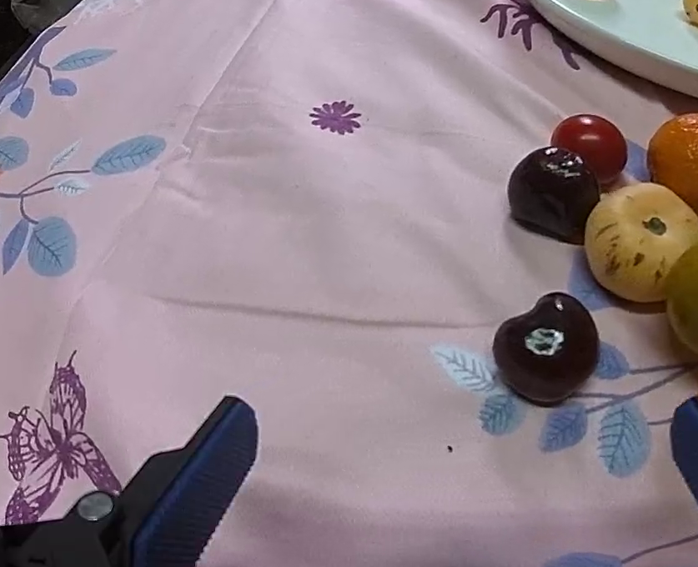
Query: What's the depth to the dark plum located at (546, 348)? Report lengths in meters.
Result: 0.139 m
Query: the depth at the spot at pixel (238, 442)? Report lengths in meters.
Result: 0.108 m
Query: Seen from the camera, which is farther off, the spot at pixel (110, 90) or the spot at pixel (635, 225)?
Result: the spot at pixel (110, 90)
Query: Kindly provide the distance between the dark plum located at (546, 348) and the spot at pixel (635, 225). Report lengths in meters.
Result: 0.055 m
